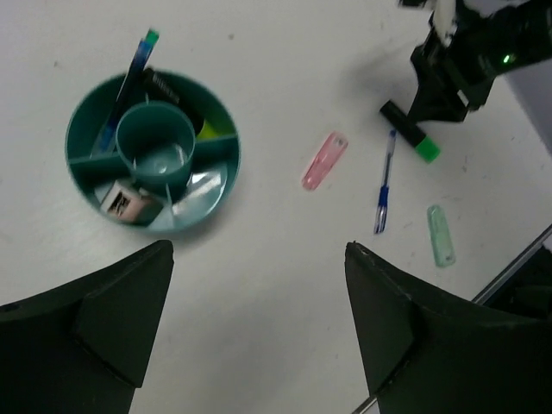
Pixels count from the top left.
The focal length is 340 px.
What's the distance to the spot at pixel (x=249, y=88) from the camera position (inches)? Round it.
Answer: 17 in.
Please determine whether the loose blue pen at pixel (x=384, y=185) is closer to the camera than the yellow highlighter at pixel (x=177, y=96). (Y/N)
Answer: N.
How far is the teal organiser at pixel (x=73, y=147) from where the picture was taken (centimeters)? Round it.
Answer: 29 cm.
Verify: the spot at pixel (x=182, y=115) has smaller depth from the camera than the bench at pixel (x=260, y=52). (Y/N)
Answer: Y.
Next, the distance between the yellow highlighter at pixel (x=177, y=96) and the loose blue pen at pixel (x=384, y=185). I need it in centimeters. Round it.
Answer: 29 cm.
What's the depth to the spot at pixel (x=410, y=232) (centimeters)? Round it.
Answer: 47 cm.
